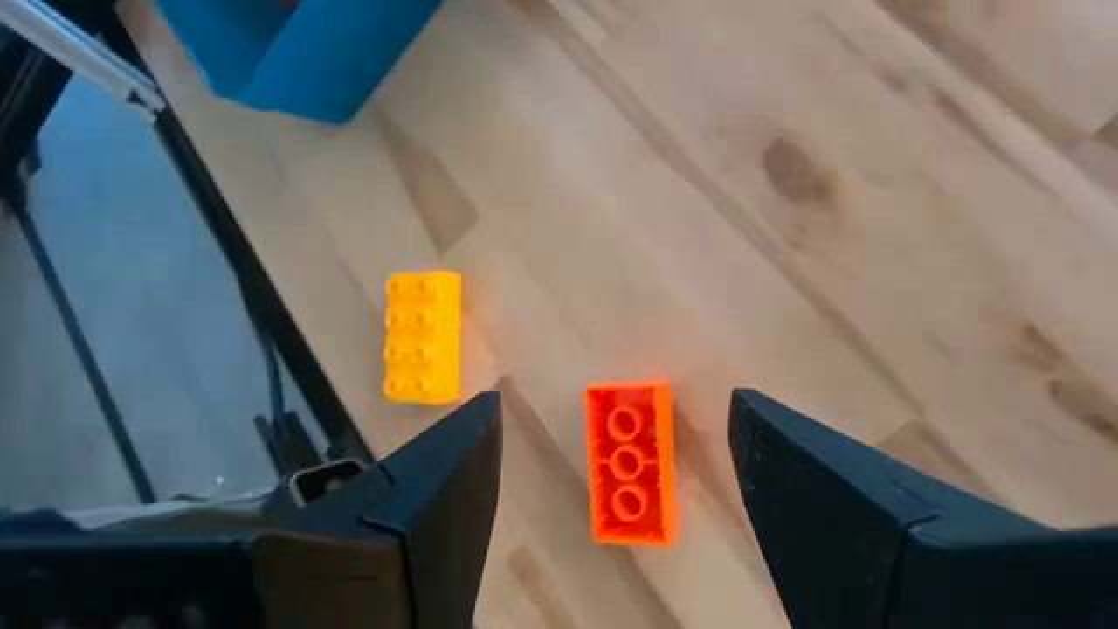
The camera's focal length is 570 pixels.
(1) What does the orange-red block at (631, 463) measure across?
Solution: The estimated width of the orange-red block at (631, 463) is 1.4 inches.
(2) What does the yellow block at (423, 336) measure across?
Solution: The estimated width of the yellow block at (423, 336) is 1.5 inches.
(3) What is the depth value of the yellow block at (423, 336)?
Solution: In camera coordinates, the yellow block at (423, 336) has a depth of 10.7 inches.
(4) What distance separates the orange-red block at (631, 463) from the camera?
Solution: Measured from the camera, the orange-red block at (631, 463) is 9.2 inches away.
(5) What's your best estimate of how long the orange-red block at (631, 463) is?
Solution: Taking its longest dimension, the orange-red block at (631, 463) measures about 2.6 inches.
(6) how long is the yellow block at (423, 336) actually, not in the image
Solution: At full length, the yellow block at (423, 336) measures close to 2.5 inches.
